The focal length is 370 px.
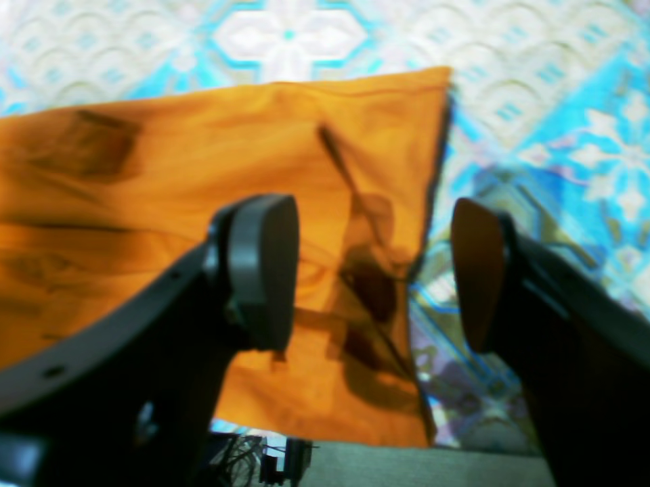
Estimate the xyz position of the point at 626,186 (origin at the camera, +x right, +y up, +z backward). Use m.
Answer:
(0.152, 0.029, -0.170)

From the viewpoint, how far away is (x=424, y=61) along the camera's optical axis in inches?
7.69

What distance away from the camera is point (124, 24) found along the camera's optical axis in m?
0.234

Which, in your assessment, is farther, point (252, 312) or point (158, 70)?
point (158, 70)

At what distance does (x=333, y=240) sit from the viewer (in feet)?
0.624

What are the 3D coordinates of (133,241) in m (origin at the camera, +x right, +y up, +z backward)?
(-0.104, 0.001, -0.219)

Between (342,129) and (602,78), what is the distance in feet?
0.450

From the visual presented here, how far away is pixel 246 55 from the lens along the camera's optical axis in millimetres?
217

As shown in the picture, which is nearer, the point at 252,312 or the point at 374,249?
the point at 252,312

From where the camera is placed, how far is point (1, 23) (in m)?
0.252

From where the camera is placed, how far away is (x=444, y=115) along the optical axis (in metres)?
0.192

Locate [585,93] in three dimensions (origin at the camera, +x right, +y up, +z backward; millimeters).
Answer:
(134, 78, -176)

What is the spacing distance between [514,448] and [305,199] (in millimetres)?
163

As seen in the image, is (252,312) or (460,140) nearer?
(252,312)

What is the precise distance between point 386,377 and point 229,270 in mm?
132

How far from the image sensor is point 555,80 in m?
0.180

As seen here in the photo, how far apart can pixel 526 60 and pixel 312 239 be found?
146mm

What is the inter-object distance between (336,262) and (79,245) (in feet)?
0.488

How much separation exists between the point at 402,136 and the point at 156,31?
6.41 inches

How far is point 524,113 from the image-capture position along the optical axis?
183 millimetres

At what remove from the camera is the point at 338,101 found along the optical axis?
18.5 centimetres
